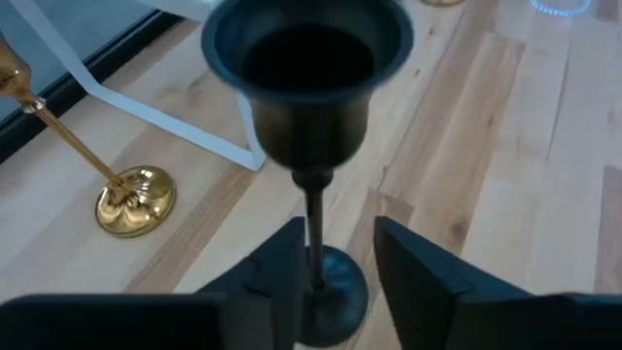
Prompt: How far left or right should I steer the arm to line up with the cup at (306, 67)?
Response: I'd say 1.1 cm to the left.

